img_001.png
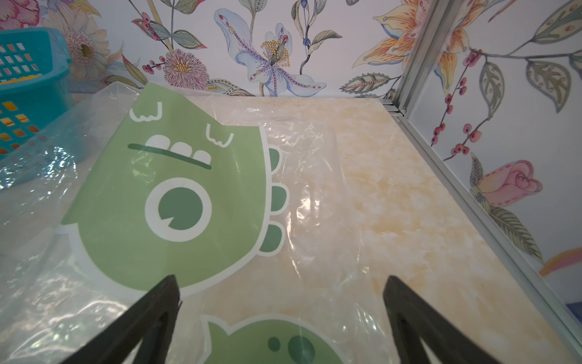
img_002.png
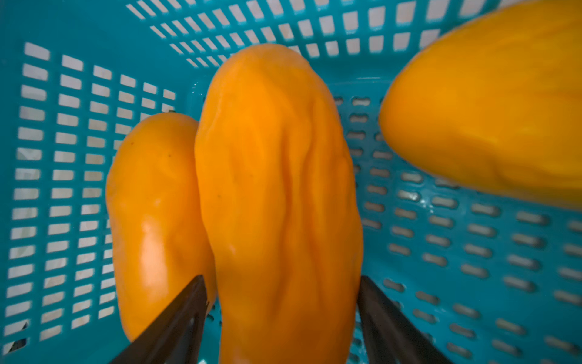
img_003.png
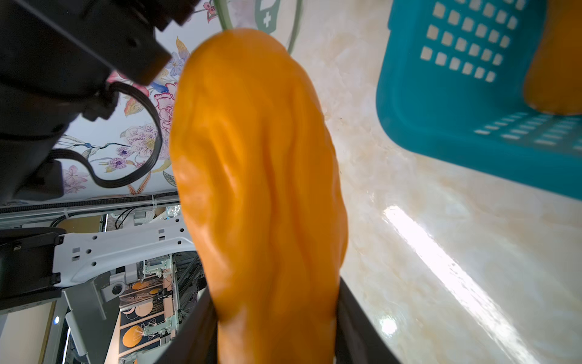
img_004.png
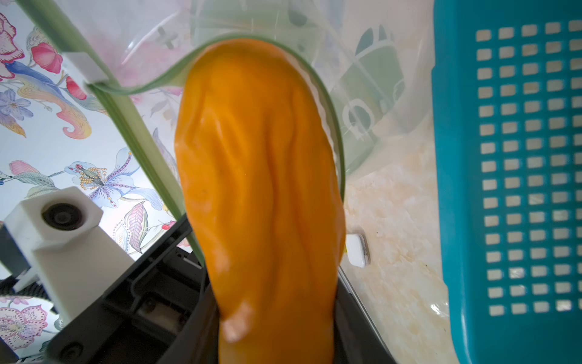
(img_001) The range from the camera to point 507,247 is 10 in.
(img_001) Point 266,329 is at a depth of 6 in.
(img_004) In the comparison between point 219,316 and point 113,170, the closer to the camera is point 219,316.
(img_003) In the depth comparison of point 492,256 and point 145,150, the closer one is point 492,256.
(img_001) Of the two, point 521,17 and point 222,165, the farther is point 521,17.
